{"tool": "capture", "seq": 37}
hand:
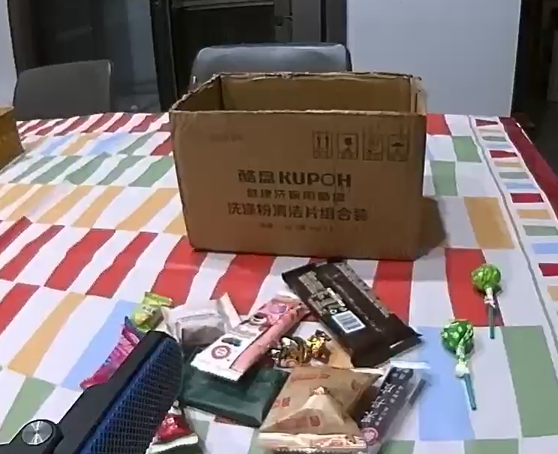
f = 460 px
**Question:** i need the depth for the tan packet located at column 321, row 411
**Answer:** about 0.265 m

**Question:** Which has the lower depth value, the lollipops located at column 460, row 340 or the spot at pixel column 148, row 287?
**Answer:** the lollipops located at column 460, row 340

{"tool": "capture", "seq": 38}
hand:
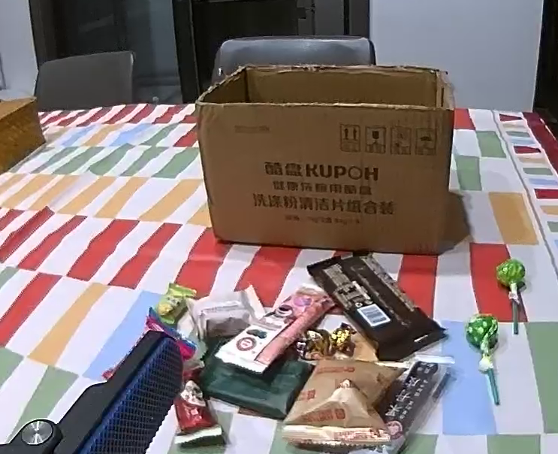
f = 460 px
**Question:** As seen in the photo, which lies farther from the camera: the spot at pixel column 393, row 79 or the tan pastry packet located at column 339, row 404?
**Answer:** the spot at pixel column 393, row 79

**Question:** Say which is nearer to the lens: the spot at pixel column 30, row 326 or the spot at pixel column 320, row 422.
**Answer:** the spot at pixel column 320, row 422

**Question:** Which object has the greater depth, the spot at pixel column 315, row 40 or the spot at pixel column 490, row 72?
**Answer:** the spot at pixel column 490, row 72

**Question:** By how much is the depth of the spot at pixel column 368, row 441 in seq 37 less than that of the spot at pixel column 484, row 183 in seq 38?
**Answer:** 0.282 m

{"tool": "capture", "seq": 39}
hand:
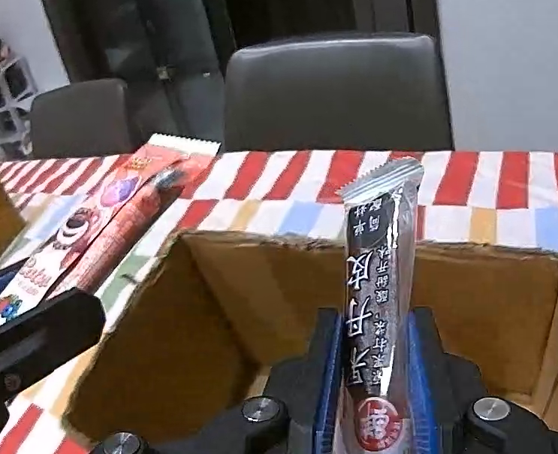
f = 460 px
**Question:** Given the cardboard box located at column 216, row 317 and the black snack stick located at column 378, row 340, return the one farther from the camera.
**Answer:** the cardboard box

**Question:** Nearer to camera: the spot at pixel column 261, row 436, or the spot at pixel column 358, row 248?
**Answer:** the spot at pixel column 261, row 436

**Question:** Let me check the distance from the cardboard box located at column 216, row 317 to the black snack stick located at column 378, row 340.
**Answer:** about 0.224 m

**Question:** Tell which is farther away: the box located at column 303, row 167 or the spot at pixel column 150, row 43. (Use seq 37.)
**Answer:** the spot at pixel column 150, row 43

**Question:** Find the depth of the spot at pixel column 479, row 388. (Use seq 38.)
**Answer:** about 0.294 m

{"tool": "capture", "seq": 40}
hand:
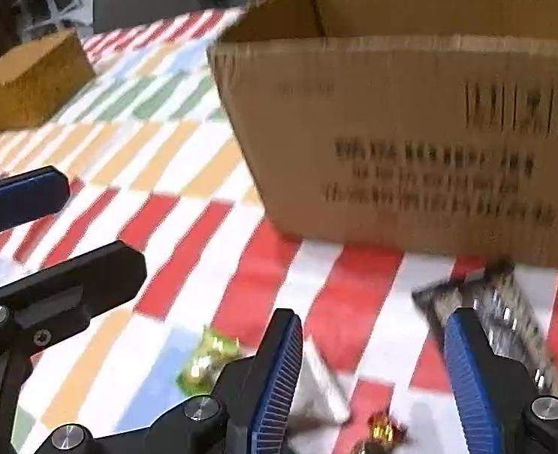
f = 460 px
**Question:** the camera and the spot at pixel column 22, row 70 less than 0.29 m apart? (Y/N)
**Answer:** N

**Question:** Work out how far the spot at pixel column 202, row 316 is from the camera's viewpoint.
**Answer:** about 0.311 m

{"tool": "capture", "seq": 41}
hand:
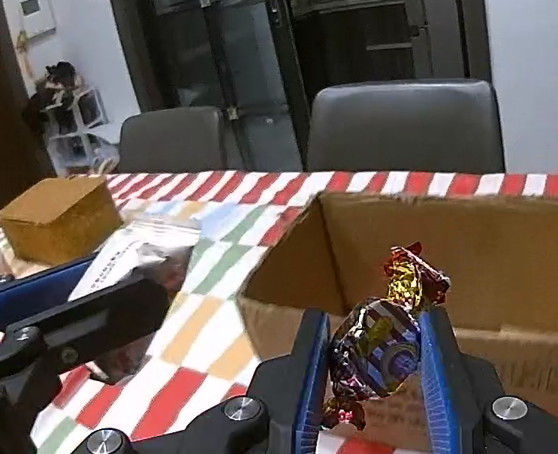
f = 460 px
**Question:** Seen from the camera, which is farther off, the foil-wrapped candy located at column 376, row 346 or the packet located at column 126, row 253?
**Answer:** the packet

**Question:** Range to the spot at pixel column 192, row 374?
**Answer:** about 0.470 m

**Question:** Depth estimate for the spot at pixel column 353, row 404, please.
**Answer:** about 0.117 m

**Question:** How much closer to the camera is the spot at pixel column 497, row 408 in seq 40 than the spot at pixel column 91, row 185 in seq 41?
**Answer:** 0.722 m

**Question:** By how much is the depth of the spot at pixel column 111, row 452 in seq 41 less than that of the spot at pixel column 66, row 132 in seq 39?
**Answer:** 0.820 m

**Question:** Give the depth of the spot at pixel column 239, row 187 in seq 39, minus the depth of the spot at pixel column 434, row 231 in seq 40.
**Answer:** 0.341 m

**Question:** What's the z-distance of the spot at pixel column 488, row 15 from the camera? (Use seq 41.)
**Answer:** about 1.145 m

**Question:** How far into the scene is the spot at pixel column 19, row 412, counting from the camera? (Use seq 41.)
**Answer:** about 0.088 m

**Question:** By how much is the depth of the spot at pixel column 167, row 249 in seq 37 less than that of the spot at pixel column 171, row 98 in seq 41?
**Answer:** 1.627 m

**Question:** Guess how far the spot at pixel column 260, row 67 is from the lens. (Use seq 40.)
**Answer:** about 0.222 m

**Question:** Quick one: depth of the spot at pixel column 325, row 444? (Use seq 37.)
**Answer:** about 0.258 m

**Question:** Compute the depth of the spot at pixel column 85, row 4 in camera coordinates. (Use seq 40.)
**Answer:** about 1.972 m

